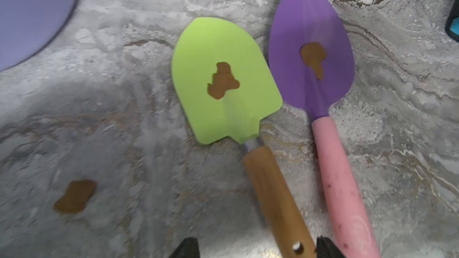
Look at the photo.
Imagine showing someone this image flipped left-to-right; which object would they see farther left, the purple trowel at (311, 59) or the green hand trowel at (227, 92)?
the purple trowel

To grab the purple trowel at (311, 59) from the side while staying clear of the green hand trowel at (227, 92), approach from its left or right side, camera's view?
right

